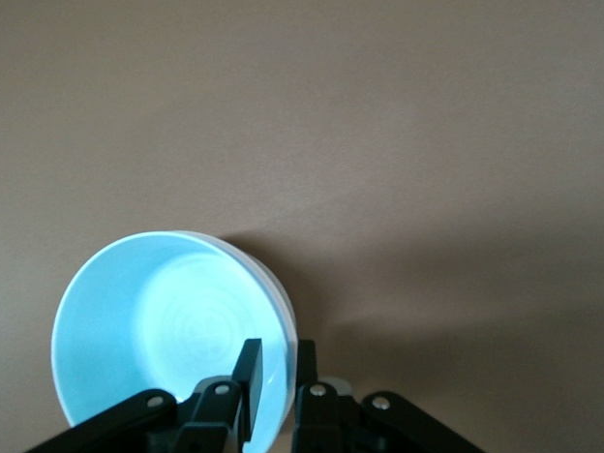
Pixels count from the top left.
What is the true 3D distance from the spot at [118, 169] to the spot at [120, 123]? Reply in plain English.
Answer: distance from the spot at [118, 169] to the spot at [120, 123] is roughly 1.2 in
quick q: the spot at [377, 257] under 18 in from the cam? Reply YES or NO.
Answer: YES
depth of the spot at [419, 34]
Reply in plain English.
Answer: Along the camera's viewing axis, the spot at [419, 34] is 8.0 in out.
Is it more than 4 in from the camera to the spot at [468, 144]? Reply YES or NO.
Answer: YES
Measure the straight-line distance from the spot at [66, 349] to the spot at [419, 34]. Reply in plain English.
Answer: The distance from the spot at [66, 349] to the spot at [419, 34] is 9.7 in.
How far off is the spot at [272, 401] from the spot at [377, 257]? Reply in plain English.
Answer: The straight-line distance between the spot at [377, 257] and the spot at [272, 401] is 3.6 in.
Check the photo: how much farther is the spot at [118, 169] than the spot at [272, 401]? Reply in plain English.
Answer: Compared with the spot at [272, 401], the spot at [118, 169] is farther from the lens by 2.5 in.
